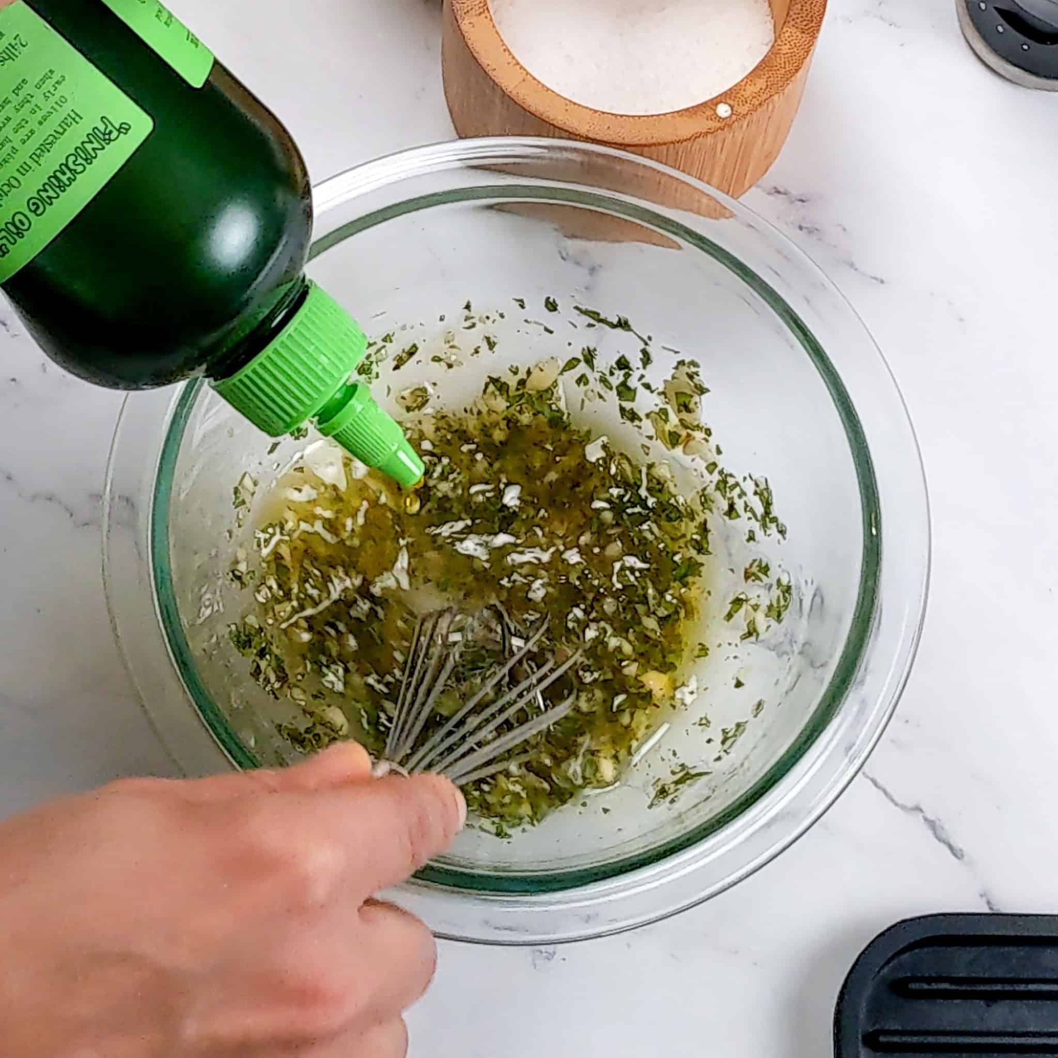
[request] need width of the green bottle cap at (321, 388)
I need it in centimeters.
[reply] approximately 2.8 centimeters
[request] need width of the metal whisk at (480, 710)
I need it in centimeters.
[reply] approximately 4.5 centimeters
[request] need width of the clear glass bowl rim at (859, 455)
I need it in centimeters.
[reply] approximately 19.4 centimeters
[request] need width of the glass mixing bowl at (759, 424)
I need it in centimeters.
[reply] approximately 19.3 centimeters
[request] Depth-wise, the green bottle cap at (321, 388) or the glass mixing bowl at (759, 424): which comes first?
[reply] the green bottle cap
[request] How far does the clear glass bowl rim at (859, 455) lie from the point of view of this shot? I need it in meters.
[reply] approximately 0.462 meters
